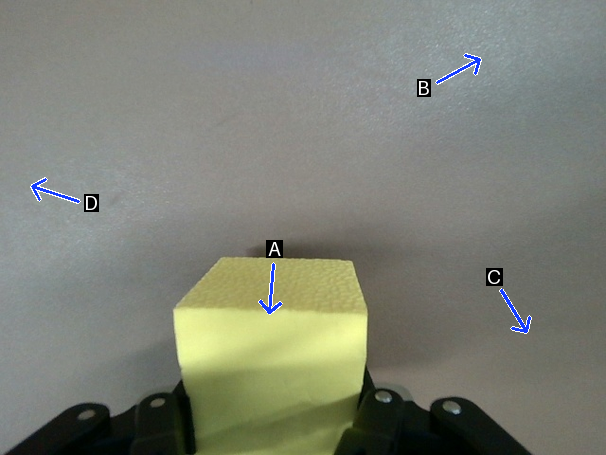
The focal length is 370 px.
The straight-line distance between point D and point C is 10.0in.
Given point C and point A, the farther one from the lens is point C.
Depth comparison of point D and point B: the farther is point D.
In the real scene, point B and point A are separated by 5.5in, point to point.
